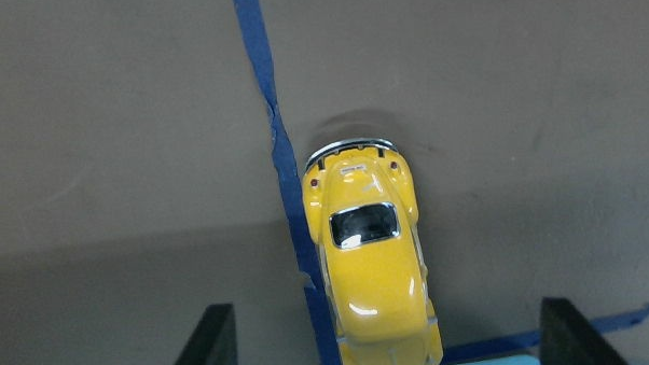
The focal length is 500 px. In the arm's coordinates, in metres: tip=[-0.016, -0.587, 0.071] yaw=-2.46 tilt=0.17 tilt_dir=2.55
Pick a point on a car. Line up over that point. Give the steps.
Car: at (358, 186)
Spot straight below the gripper: (373, 255)
Offset right in the image ≈ -0.005 m
Offset up in the image ≈ 0.024 m
Image right, in the arm's axes = (cos(yaw), sin(yaw)) = (cos(-2.46), sin(-2.46)) = (-0.777, -0.630)
Image up, in the arm's axes = (-sin(yaw), cos(yaw)) = (0.630, -0.777)
Move = offset right × image right + offset up × image up = -0.005 × (-0.777, -0.630) + 0.024 × (0.630, -0.777) = (0.019, -0.015) m
Target = tip + move = (-0.016, -0.587) + (0.019, -0.015) = (0.003, -0.602) m
Length of the move = √(0.019² + (-0.015)²) = 0.024 m
Already lined up (within 0.02 m)? 0.024 ≥ 0.02, so no
